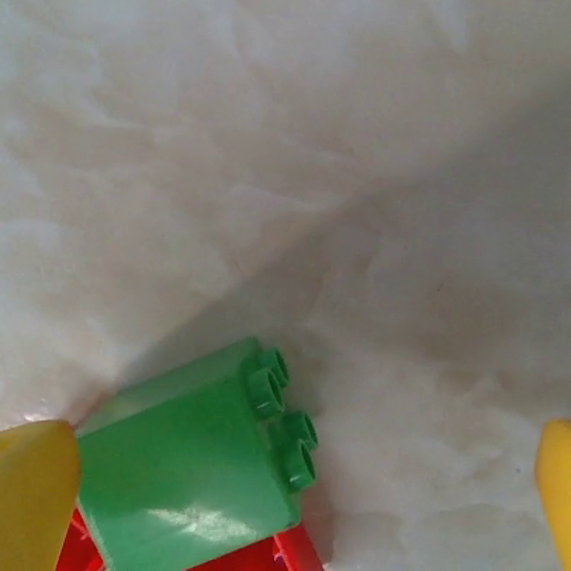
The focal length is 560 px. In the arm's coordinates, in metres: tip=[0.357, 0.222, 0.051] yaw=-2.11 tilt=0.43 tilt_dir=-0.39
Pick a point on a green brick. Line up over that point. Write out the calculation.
Green brick: at (197, 459)
Going straight down, the gripper lands at: (318, 381)
Gap right in the picture ≈ -0.021 m
Gap up in the picture ≈ -0.006 m
Picture right, in the arm's axes = (cos(yaw), sin(yaw)) = (cos(-2.11), sin(-2.11)) = (-0.513, -0.858)
Picture up, in the arm's axes = (-sin(yaw), cos(yaw)) = (0.858, -0.513)
Move = gap right × picture right + gap up × picture up = -0.021 × (-0.513, -0.858) + (-0.006) × (0.858, -0.513) = (0.006, 0.021) m
Goal = tip + move = (0.357, 0.222) + (0.006, 0.021) = (0.363, 0.243) m
Distance to move = √(0.006² + 0.021²) = 0.022 m
Lined up before the move (within 0.02 m)? 0.022 ≥ 0.02, so no
